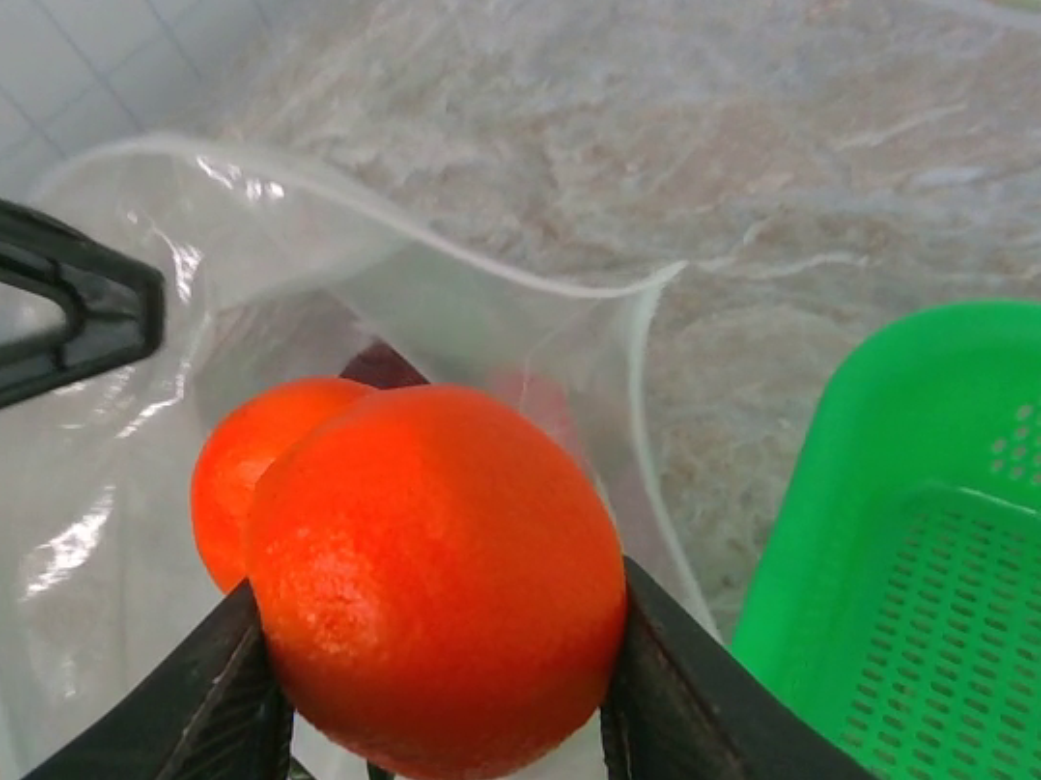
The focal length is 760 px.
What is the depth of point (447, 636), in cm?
7.2
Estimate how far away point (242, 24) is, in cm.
69.3
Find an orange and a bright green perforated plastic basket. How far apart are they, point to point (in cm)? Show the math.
Orange: pixel (437, 570), depth ≈ 7.3 cm
Bright green perforated plastic basket: pixel (893, 618), depth ≈ 31.1 cm
Difference across the image ≈ 21.6 cm
Depth difference = 31.1 − 7.3 = 23.8 cm
Total distance = √(difference across the image² + depth difference²) = √(21.6² + 23.8²) = 32.1 cm
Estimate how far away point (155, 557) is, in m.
0.414
